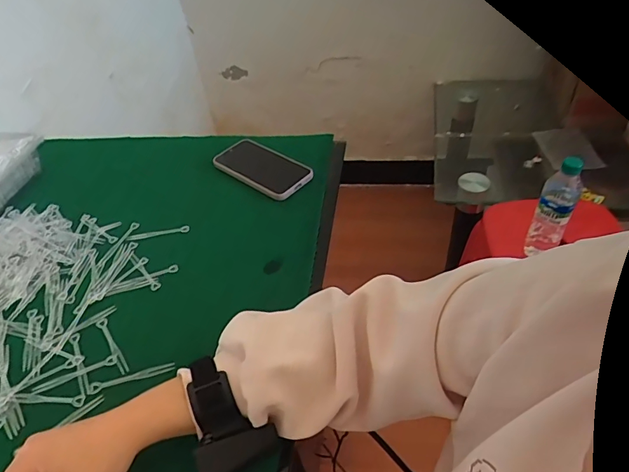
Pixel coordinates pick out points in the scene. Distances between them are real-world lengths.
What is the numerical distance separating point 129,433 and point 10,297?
0.307m

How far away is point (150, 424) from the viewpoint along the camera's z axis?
1.214ft

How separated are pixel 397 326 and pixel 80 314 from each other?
38.6 cm

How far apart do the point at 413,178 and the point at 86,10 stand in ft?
3.887

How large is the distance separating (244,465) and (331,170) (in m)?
0.443

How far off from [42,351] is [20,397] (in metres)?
0.053

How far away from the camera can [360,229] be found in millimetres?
1561

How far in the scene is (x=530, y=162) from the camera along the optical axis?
1143 mm

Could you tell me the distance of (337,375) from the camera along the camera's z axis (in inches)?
15.21

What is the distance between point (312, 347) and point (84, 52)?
1016 millimetres

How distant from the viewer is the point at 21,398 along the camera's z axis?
1.534 feet

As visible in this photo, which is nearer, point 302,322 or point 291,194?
point 302,322

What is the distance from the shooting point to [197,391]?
381 millimetres

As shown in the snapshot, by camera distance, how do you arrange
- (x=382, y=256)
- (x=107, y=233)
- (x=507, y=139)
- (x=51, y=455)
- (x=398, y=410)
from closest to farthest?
(x=51, y=455), (x=398, y=410), (x=107, y=233), (x=507, y=139), (x=382, y=256)

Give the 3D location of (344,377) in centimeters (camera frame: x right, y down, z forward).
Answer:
(2.5, 12.1, 38.6)

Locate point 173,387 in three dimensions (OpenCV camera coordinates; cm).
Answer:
(-12.1, 13.0, 39.2)

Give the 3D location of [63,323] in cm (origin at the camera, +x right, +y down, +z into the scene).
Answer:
(-29.2, 10.2, 53.3)

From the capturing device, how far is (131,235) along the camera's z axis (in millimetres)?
629

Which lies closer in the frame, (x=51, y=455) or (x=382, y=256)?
(x=51, y=455)

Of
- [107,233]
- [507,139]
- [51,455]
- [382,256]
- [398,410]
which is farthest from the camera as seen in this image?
[382,256]

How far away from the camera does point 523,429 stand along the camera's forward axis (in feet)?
0.889

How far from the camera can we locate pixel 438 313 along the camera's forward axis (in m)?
0.359

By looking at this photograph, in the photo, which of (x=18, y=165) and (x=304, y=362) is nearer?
(x=304, y=362)
